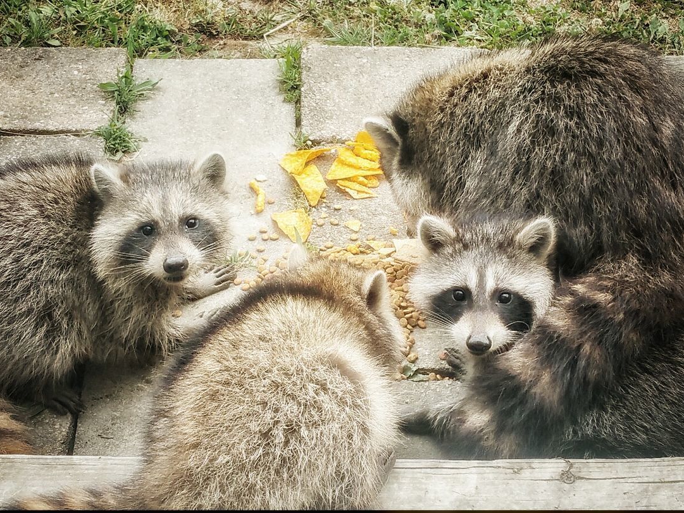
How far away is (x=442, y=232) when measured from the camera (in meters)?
3.85

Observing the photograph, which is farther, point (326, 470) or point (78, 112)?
point (78, 112)

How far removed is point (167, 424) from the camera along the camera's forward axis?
300cm

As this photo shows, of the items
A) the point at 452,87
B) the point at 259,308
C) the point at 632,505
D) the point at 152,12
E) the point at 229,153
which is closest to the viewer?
the point at 632,505

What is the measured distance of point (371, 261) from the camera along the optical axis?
4.70 metres

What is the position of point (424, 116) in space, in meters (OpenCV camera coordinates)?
(0.42, -0.73, 4.25)

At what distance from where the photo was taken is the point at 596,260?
3.59 metres

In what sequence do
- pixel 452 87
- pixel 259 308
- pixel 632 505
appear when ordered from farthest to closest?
pixel 452 87 > pixel 259 308 > pixel 632 505

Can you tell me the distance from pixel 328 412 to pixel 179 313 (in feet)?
6.06

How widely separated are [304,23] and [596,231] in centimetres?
344

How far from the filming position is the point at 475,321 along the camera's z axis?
11.9 feet

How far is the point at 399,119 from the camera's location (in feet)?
14.2

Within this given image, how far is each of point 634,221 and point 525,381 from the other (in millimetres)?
877

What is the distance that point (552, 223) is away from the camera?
3652 millimetres

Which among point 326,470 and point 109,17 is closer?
point 326,470

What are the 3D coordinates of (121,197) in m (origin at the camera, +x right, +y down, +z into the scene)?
(-1.09, -0.29, 4.06)

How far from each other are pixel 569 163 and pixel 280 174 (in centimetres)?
203

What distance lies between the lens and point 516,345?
11.4 ft

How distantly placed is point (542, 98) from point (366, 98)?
1.91 m

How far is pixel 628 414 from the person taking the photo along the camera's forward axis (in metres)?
3.23

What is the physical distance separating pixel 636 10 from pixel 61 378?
5032 millimetres

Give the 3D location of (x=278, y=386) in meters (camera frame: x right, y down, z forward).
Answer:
(-0.23, 0.47, 2.97)

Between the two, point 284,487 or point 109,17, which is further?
point 109,17
